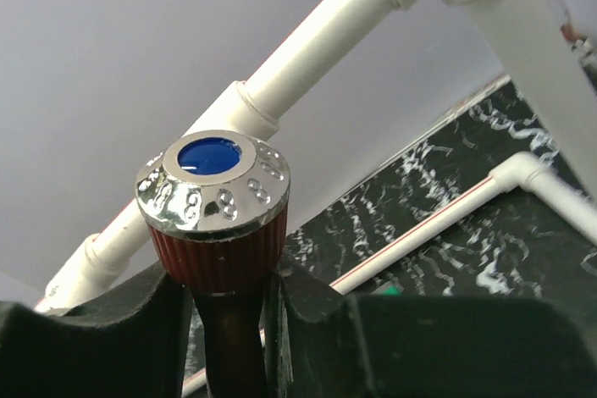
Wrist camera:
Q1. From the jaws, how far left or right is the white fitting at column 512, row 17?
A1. right: 12.1 cm

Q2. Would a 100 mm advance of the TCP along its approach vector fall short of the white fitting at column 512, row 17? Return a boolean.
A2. false

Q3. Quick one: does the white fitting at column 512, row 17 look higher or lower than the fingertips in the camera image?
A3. higher

